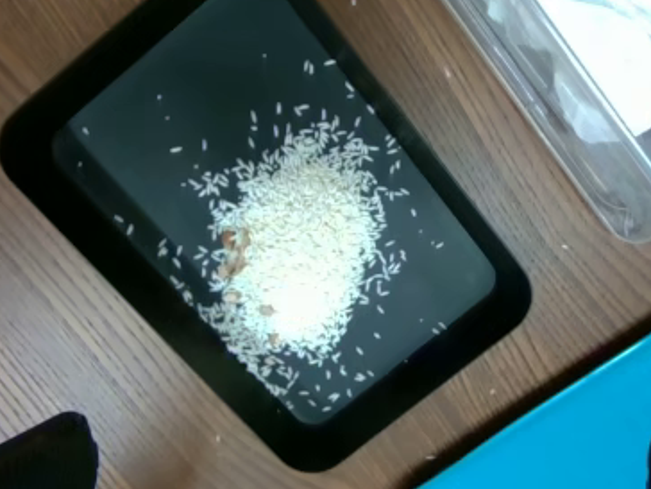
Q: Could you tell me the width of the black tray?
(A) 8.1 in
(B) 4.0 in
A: A
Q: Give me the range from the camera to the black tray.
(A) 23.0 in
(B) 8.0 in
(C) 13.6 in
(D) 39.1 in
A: C
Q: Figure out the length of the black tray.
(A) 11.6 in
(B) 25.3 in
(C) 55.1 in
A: A
